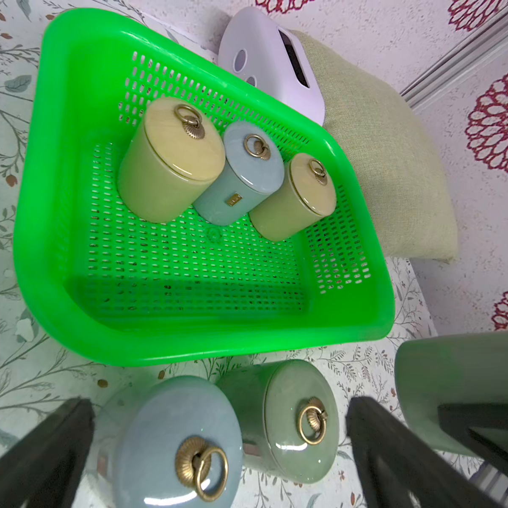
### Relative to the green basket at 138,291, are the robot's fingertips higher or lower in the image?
lower

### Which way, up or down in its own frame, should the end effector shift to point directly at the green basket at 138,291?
down

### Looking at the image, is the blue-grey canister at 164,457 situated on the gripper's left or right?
left

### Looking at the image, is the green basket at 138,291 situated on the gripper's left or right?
left

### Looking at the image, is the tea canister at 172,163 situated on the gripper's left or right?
left

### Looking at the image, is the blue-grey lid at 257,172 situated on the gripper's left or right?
right

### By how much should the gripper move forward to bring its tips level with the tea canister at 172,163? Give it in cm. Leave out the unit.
17.0

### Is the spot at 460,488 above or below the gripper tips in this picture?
below

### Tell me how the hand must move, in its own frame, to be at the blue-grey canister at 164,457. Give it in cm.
3.3 to the left, 7.0 down, 2.5 forward

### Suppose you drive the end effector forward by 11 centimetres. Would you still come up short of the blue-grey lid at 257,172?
yes

